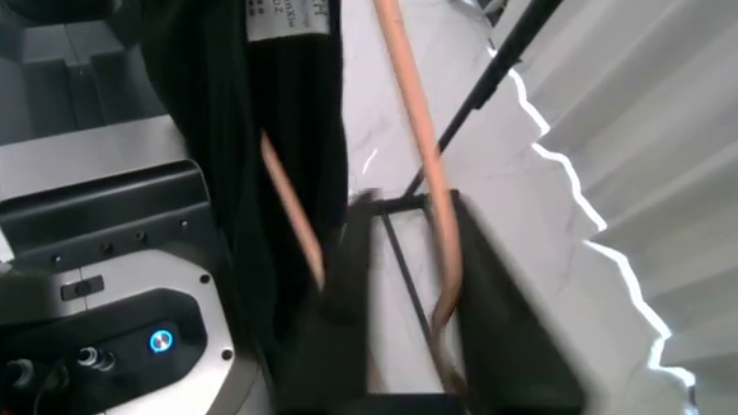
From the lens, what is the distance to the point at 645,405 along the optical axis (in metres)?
1.168

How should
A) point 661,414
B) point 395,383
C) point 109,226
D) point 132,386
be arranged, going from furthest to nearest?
1. point 661,414
2. point 395,383
3. point 109,226
4. point 132,386

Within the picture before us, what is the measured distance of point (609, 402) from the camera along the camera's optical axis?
3.754 ft

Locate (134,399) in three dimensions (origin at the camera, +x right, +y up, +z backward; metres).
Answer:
(-0.161, -0.132, -0.281)

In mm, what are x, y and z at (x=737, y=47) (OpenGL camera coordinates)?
(926, 403, -1023)

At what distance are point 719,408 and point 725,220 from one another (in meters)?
0.528

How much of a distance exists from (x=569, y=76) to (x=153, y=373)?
5.151 feet

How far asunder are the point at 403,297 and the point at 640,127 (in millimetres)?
913

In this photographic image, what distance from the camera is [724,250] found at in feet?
3.618

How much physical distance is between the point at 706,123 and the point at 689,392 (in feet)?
2.596

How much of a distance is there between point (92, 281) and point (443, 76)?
1511 millimetres

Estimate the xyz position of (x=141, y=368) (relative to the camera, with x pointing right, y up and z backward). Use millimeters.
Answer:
(-164, -116, -296)

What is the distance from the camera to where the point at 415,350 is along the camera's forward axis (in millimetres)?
1066

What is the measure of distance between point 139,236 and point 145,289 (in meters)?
0.052

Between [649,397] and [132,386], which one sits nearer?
[132,386]

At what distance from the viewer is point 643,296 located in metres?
1.326

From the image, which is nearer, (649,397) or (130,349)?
(130,349)

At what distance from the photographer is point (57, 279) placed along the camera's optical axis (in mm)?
295

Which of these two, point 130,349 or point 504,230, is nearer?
point 130,349

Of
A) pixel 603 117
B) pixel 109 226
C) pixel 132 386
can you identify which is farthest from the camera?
pixel 603 117

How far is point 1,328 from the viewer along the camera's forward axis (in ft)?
0.850

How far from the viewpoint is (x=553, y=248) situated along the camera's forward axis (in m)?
1.356

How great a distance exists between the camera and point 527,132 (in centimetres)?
158.5
